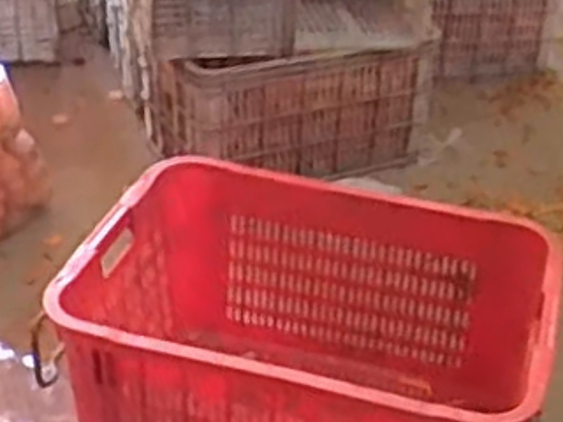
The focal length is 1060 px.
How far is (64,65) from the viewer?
266.3 centimetres

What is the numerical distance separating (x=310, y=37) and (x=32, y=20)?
83.4 centimetres

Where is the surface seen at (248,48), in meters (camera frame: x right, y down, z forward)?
(-0.062, -0.311, 2.029)

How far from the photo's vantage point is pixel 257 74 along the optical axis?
6.775 ft

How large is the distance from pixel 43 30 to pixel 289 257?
4.051 feet

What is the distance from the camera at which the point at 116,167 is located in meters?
2.31

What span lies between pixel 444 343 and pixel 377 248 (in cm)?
18.3

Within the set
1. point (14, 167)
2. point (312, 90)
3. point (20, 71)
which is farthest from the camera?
point (20, 71)

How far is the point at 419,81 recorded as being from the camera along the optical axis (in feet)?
7.42

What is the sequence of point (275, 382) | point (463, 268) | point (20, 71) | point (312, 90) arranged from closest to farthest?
point (275, 382)
point (463, 268)
point (312, 90)
point (20, 71)

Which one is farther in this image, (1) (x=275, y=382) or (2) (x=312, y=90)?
(2) (x=312, y=90)

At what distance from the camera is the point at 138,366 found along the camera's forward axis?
1.29 metres

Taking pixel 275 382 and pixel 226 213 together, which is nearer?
pixel 275 382

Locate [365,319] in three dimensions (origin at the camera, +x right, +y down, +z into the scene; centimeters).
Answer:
(13.2, 17.0, 167.2)

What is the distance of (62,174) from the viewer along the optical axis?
2323 millimetres

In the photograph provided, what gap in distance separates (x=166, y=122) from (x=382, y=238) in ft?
2.38

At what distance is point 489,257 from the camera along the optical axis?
1529 mm

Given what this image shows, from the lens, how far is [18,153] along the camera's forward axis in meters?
1.89

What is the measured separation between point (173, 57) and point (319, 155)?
0.40m

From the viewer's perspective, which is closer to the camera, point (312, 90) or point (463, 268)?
point (463, 268)

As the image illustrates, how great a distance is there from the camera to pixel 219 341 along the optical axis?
5.647 ft

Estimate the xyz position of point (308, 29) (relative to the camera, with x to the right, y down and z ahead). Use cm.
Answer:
(5.5, -36.5, 212.2)

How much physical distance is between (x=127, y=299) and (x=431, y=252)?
17.90 inches
